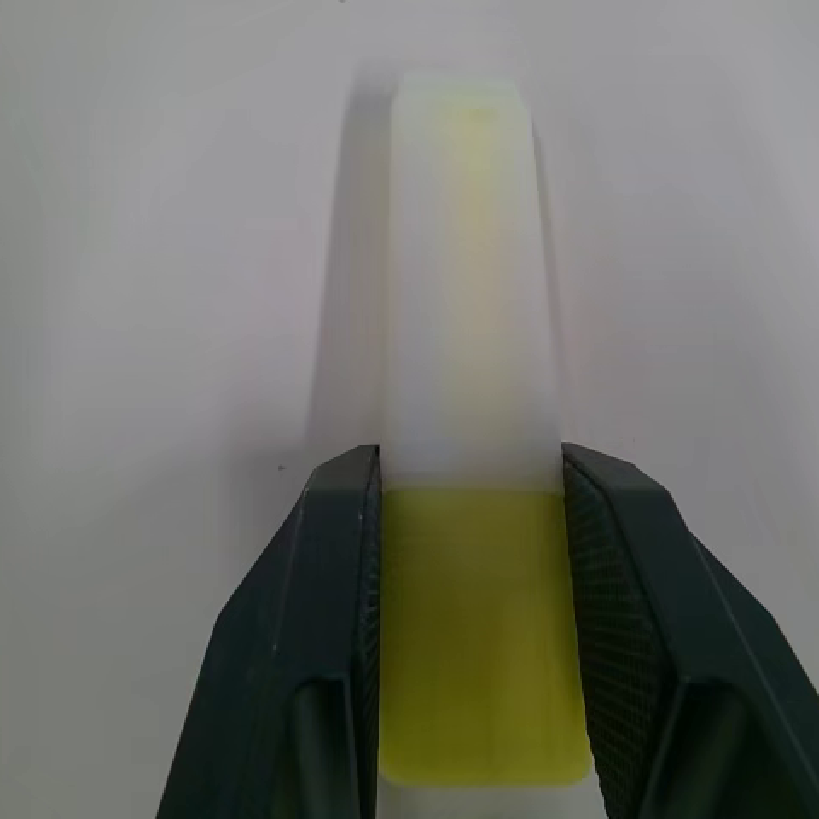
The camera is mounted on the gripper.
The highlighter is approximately 24 mm in width.
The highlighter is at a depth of 97 mm.
